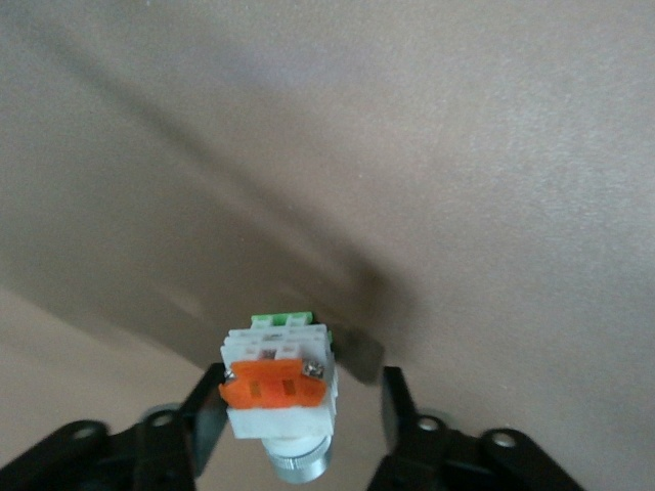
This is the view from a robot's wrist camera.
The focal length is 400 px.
Give me the depth of the surface at (166, 76). Answer in a sentence. The z-distance from the camera to the surface at (166, 76) is 11.9 centimeters.
How much distance separates the camera from the surface at (320, 73)? Answer in a sentence. The distance between the lens and the surface at (320, 73) is 11.5 centimeters.
Estimate the distance that separates the surface at (449, 74) and the surface at (166, 76). Answer in a sentence. The surface at (166, 76) lies at a distance from the surface at (449, 74) of about 8.4 centimeters.
Please determine whether the surface at (367, 133) is closer to the camera than the surface at (53, 374). yep
the depth at the surface at (388, 154)? Answer in a sentence. The camera sees the surface at (388, 154) at a depth of 12.3 centimeters.
What's the distance to the surface at (133, 159) from the camera position? Answer in a sentence. The surface at (133, 159) appears at a camera distance of 13.0 centimeters.
Is it more than 27 centimeters from the camera to the surface at (449, 74)? nope
What's the distance between the surface at (53, 374) and the surface at (367, 133)? Answer in a sentence. Between the surface at (53, 374) and the surface at (367, 133), the distance is 17.0 centimeters.
